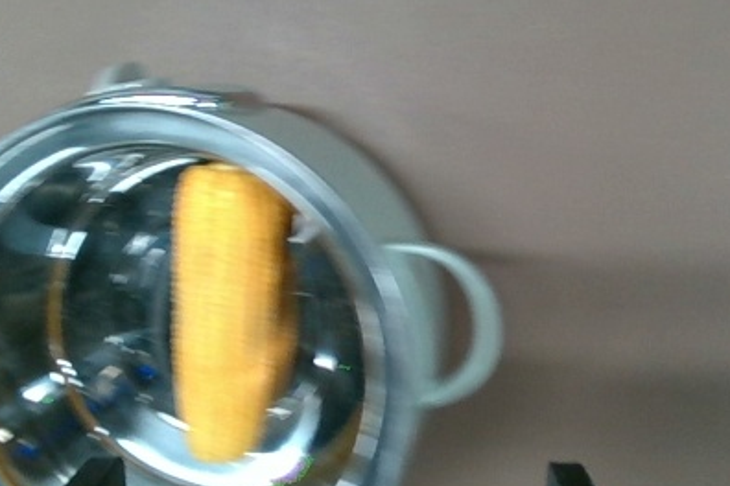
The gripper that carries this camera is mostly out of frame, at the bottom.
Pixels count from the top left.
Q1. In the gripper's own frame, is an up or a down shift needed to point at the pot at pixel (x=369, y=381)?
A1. down

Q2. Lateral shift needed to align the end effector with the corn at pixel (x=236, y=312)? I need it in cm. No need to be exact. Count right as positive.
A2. -6

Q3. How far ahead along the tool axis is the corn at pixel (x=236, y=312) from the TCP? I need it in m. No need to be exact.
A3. 0.19

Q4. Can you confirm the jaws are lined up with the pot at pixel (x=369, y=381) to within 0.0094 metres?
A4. No.

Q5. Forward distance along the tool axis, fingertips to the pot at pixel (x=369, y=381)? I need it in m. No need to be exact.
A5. 0.13

